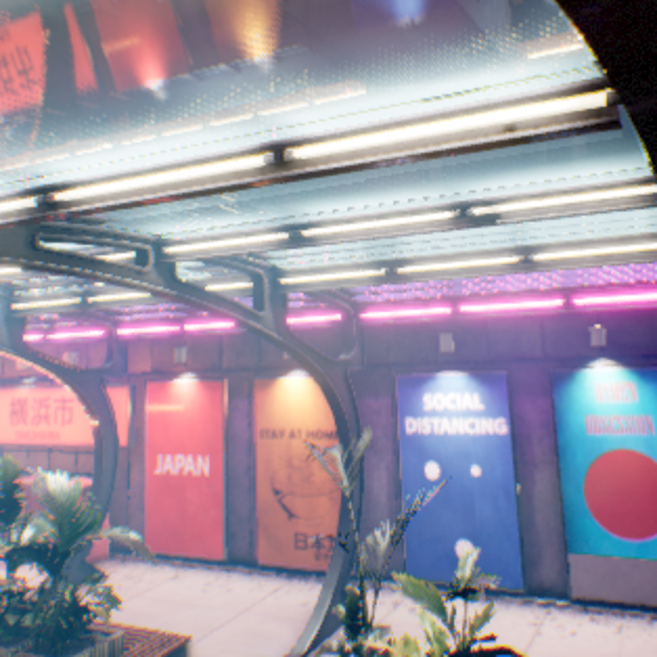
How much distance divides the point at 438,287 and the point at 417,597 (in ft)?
25.1

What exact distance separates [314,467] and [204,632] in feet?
12.9

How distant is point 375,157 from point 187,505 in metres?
16.0

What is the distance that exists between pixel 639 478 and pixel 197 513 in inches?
430

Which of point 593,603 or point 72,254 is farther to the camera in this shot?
point 593,603

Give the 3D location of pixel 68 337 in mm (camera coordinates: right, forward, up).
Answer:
(-7058, 19841, -51)

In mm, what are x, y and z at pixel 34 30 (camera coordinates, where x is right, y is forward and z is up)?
(-9118, 20838, 9412)

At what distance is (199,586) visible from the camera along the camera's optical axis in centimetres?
1721

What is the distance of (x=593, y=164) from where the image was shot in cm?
3234

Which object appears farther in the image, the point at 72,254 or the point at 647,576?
the point at 647,576

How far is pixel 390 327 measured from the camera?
621 inches

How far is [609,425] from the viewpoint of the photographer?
13235 millimetres

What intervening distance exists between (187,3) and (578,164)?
73.9 feet

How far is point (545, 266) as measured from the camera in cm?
1001

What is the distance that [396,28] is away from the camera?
14.7 metres

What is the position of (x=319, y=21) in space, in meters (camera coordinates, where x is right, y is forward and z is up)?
(-0.21, 13.99, 6.79)

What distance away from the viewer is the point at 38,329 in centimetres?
2028

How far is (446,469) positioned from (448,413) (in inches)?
46.9

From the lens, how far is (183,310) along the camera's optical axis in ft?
62.5

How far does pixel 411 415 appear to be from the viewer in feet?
50.7

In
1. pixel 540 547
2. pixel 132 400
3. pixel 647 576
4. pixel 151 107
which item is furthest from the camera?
pixel 151 107

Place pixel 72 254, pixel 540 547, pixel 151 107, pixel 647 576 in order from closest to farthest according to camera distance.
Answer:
pixel 72 254
pixel 647 576
pixel 540 547
pixel 151 107
